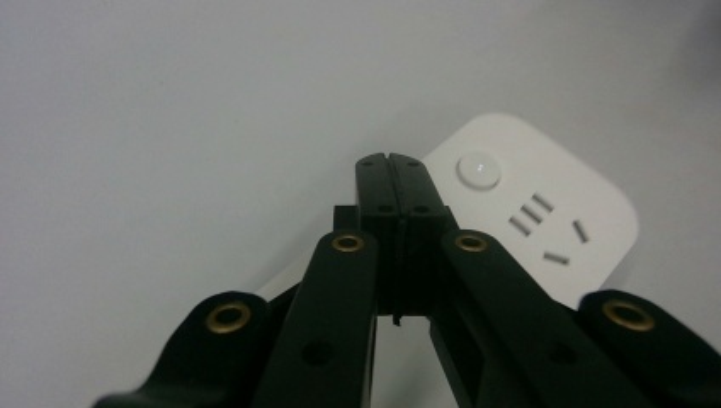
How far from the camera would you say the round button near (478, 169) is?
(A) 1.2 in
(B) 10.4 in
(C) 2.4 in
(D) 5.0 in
D
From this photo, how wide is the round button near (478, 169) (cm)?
1.5 cm
